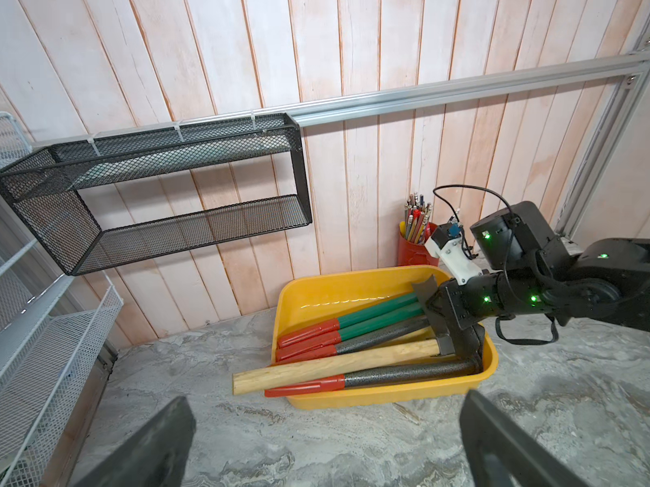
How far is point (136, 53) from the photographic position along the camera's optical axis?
362mm

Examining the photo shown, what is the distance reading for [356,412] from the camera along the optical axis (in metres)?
0.429

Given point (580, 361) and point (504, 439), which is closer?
point (504, 439)

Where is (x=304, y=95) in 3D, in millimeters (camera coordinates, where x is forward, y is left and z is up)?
(437, 33, 218)

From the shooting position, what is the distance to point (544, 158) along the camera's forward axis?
24.97 inches

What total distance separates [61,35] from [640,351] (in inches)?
37.75

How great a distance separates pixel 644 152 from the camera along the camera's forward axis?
0.573m

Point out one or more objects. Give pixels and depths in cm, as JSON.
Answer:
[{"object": "yellow storage box", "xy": [365, 276], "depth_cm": 55.9}, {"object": "small hoe", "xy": [335, 362], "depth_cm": 40.1}]

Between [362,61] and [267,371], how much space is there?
0.462 meters

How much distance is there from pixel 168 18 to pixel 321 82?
0.697 feet

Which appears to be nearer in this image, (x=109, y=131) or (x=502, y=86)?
(x=109, y=131)

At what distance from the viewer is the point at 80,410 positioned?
18.72 inches

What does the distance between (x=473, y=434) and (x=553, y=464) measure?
0.025 meters

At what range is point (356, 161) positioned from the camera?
0.532m

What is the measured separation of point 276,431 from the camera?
417 mm

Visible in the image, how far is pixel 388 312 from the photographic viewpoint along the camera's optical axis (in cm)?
51.3

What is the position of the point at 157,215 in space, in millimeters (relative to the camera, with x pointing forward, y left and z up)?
(463, 283, 44)

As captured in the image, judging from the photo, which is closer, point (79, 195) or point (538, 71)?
point (79, 195)
